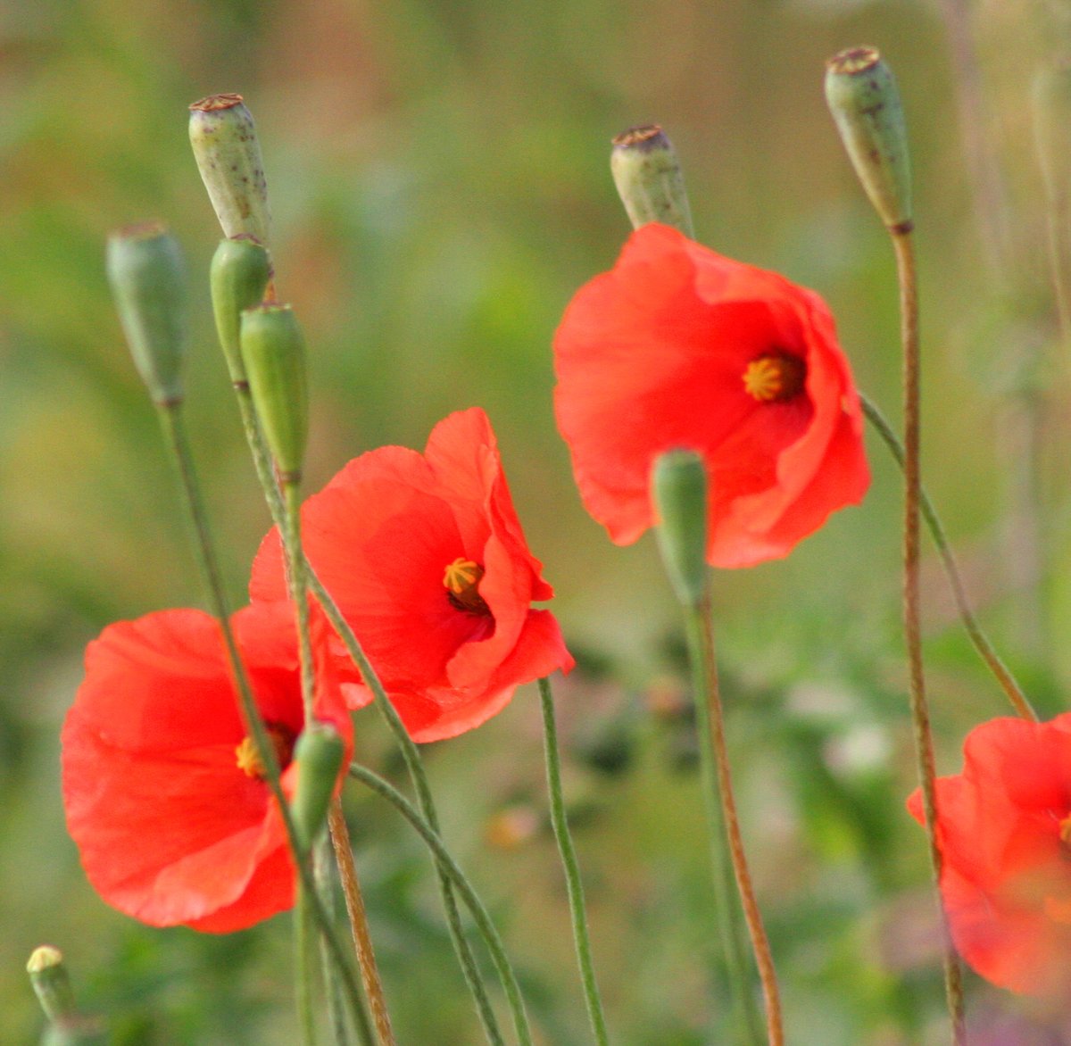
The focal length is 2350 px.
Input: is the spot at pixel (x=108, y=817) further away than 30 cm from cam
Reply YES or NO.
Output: YES
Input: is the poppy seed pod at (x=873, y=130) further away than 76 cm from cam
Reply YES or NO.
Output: NO
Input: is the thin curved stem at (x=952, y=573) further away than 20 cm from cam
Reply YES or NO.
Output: YES
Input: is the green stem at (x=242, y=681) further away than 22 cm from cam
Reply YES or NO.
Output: YES
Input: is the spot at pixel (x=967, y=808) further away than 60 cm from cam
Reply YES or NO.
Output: NO
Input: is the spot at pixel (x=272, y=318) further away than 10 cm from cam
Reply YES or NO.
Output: YES
